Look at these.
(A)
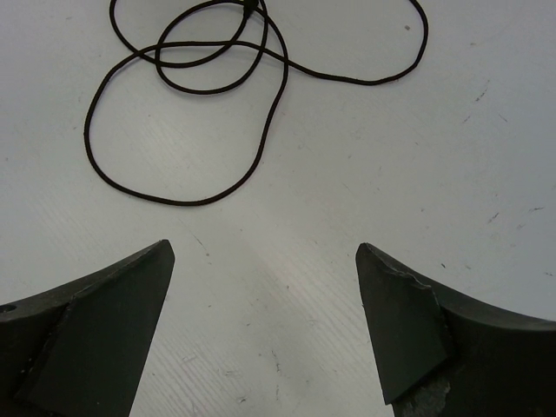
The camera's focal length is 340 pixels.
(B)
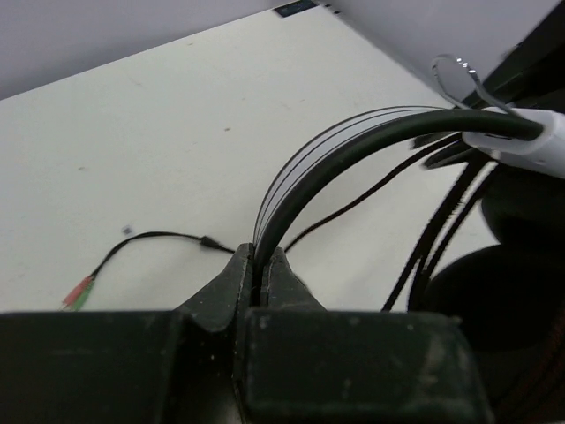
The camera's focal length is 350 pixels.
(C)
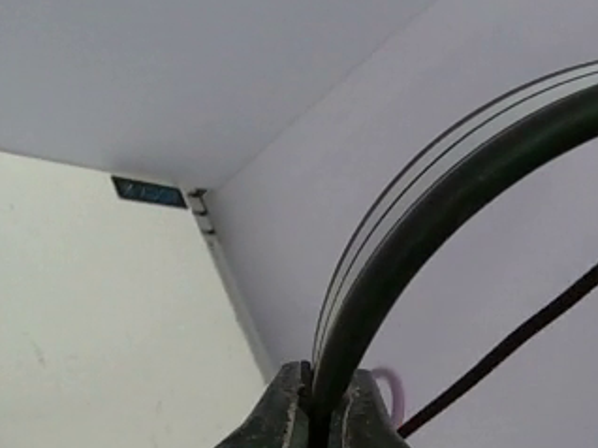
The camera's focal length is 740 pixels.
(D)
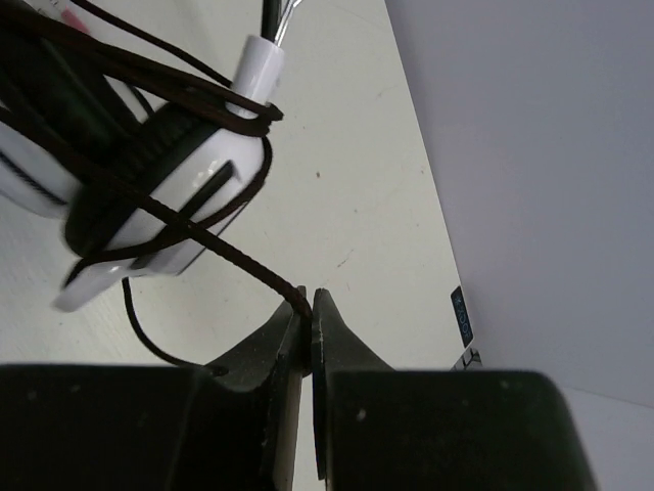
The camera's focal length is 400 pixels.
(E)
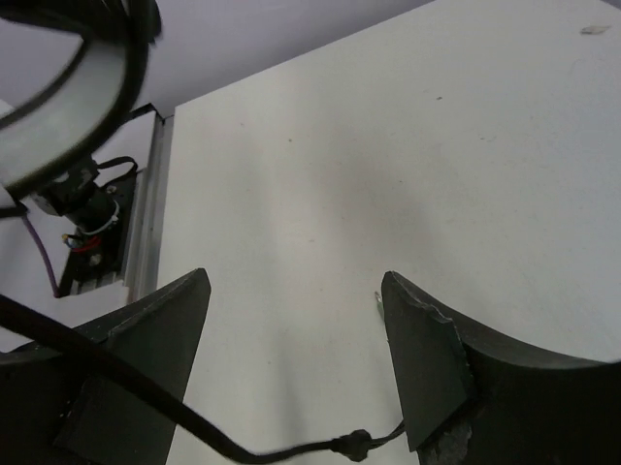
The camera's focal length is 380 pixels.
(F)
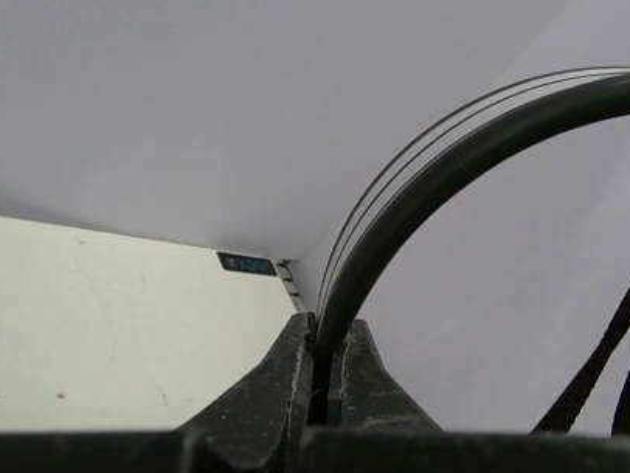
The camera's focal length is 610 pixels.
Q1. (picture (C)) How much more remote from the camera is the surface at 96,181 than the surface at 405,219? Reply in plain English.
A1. About 74.9 centimeters.

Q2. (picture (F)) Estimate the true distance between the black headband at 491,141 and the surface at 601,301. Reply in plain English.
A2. I get 68.3 centimeters.

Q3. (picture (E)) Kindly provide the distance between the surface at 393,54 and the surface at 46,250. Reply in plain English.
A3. Around 64.5 centimeters.

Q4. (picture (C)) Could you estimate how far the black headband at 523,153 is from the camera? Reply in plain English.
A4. I'd say 10.6 centimeters.

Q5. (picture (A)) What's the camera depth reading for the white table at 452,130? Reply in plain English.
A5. Roughly 33.6 centimeters from the viewpoint.

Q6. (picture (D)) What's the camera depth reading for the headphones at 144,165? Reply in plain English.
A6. Maybe 16.1 centimeters.

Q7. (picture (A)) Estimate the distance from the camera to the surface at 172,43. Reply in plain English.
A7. Close to 35.8 centimeters.

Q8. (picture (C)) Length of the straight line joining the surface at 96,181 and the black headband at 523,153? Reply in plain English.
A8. Roughly 79.9 centimeters.

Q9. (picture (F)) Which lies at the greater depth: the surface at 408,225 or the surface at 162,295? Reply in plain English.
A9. The surface at 162,295 is further.

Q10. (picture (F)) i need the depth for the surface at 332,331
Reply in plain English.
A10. The camera is 12.1 centimeters from the surface at 332,331.

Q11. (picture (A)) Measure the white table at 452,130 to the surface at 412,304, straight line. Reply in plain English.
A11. That's roughly 30.2 centimeters.

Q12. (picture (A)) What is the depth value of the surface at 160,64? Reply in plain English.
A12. I'd say 35.2 centimeters.

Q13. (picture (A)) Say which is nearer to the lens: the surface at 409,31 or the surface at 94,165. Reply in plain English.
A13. The nearer one is the surface at 94,165.

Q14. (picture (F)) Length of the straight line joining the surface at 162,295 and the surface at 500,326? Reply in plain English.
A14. The distance is about 43.5 centimeters.

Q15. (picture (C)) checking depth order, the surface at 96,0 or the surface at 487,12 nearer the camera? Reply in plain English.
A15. Pretty sure it's the surface at 96,0.

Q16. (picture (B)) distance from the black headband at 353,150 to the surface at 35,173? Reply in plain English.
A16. My estimate is 47.1 centimeters.

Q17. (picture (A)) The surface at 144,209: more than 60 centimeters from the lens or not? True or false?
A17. False

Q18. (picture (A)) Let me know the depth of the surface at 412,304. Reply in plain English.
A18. Its depth is about 9.0 centimeters.

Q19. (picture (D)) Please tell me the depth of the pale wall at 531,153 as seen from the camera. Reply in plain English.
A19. 51.5 centimeters or so.

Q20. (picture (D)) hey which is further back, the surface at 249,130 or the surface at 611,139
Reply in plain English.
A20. The surface at 611,139 sits farther back.

